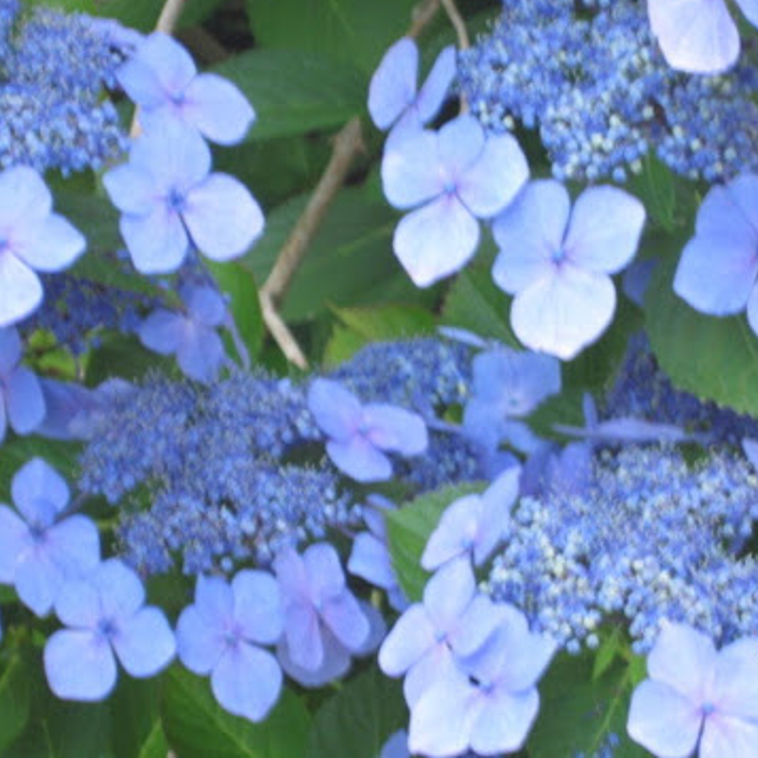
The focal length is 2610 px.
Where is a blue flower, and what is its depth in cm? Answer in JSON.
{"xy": [565, 262], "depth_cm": 63.0}
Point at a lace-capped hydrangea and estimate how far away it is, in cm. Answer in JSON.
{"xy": [648, 553], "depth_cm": 60.3}
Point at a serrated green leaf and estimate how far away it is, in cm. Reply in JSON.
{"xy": [725, 357], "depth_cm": 64.9}
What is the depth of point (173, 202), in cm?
64.5
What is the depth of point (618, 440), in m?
0.682
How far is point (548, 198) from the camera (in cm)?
62.7
